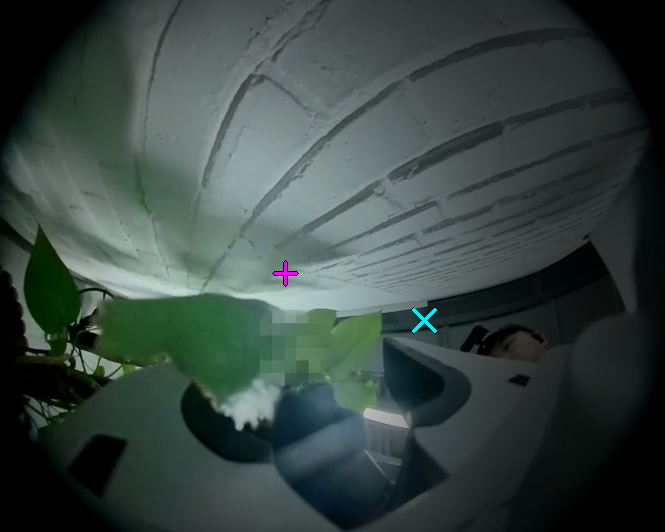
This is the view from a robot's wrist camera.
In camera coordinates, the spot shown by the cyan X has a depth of 204.1 cm.
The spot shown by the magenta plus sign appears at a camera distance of 39.2 cm.
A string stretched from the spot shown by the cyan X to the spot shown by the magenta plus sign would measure 236.7 cm.
